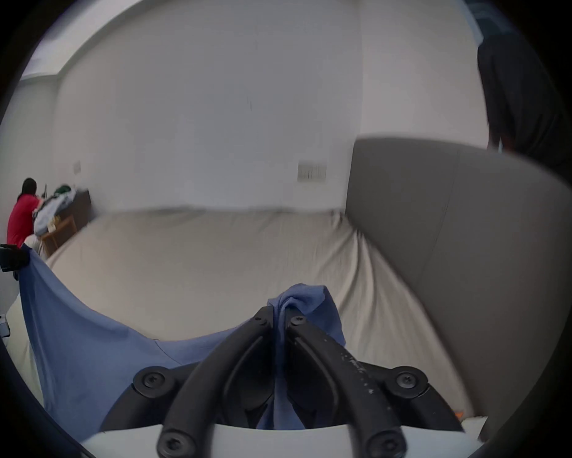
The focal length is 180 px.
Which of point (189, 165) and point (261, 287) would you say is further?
point (189, 165)

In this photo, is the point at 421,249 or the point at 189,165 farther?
the point at 189,165

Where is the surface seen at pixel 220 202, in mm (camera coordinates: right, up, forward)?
(-437, 177, 1116)

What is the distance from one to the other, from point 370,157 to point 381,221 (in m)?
0.33

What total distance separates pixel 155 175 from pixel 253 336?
1.35 metres

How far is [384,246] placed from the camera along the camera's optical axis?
684 mm

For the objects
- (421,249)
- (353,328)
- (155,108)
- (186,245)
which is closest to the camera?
(353,328)

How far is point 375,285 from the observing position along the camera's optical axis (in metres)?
0.55

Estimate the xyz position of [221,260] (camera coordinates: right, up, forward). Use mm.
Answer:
(-253, -122, 646)

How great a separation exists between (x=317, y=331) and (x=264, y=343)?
0.03 m

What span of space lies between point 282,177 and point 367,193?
522 mm

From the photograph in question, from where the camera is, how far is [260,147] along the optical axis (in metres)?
0.98

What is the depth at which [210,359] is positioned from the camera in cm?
5.2

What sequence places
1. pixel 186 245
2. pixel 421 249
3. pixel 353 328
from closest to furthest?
pixel 353 328 → pixel 421 249 → pixel 186 245

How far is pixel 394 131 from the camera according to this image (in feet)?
2.10

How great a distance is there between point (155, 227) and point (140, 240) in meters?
0.15

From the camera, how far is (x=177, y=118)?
2.737 ft

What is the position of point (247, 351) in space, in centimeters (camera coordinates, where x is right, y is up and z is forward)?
(-1.6, -5.3, 6.3)

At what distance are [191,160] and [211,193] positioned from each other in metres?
0.26

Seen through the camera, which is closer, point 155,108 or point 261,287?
point 261,287

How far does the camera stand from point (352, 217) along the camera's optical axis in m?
1.03

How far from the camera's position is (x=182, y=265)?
1.951 feet

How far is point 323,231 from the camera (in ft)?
3.00
